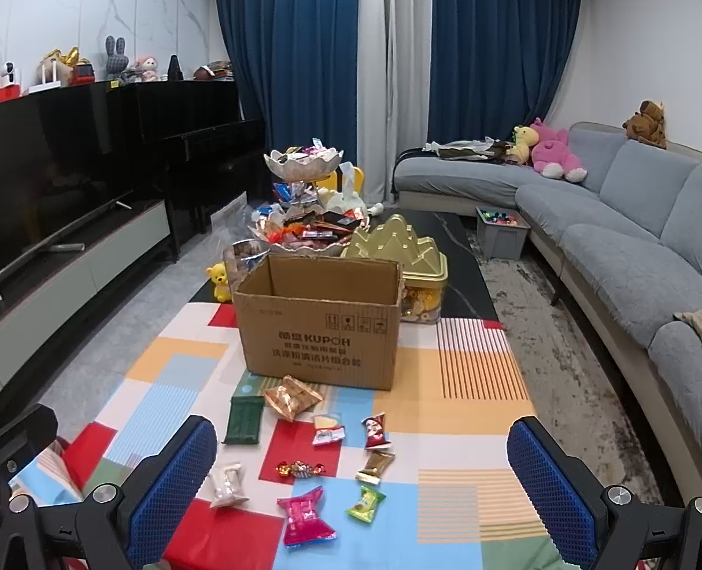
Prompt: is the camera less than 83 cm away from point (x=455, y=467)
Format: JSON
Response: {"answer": true}

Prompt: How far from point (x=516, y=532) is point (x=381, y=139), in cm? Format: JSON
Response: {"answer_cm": 272.1}

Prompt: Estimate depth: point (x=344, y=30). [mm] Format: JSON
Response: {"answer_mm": 2242}

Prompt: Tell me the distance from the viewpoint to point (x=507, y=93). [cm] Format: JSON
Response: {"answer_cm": 238.7}

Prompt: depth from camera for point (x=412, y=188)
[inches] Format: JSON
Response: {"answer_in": 82.3}

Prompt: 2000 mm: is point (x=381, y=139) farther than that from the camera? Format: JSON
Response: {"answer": true}

